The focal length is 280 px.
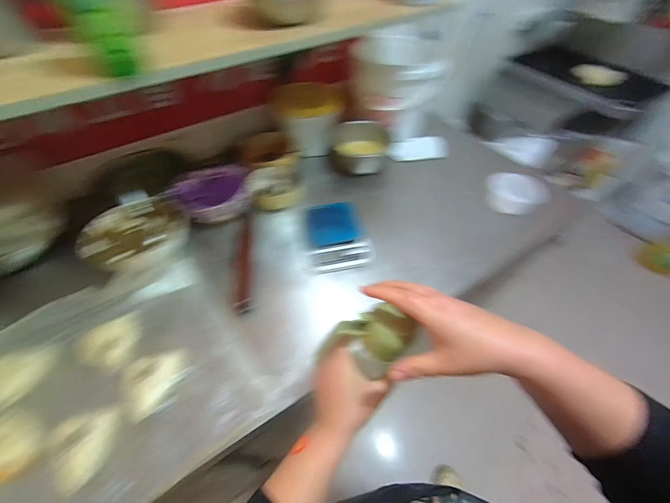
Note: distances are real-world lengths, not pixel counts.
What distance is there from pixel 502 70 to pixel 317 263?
1484 mm

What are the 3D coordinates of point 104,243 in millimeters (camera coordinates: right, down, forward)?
(-494, -18, 609)

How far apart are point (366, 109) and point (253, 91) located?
0.349 m

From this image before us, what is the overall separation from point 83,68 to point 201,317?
44.3 centimetres

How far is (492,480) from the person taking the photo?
111.3 cm

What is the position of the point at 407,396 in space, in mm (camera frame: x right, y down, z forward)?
(349, 696, 1366)

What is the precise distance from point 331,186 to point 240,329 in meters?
0.543

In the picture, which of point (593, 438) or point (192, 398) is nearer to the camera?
point (593, 438)

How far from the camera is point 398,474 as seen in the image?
130.0 cm

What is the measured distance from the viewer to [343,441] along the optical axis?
333 millimetres

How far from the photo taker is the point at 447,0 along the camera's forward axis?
0.686 meters

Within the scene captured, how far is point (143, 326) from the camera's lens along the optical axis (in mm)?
548

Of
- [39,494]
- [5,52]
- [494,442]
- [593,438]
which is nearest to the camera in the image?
[593,438]

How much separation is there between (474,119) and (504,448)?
1513 millimetres

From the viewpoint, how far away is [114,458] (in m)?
0.427

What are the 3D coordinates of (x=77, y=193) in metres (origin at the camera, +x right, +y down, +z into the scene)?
(-0.622, -0.140, 0.687)

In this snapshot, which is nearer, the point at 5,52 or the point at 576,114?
the point at 5,52

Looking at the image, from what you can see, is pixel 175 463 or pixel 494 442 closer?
pixel 175 463

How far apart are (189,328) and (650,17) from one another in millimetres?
2207

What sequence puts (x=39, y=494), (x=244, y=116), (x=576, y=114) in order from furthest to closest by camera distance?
(x=576, y=114) → (x=244, y=116) → (x=39, y=494)

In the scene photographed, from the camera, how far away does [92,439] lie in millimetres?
432

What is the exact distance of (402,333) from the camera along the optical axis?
1.054 feet

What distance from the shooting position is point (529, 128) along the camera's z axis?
1356 millimetres
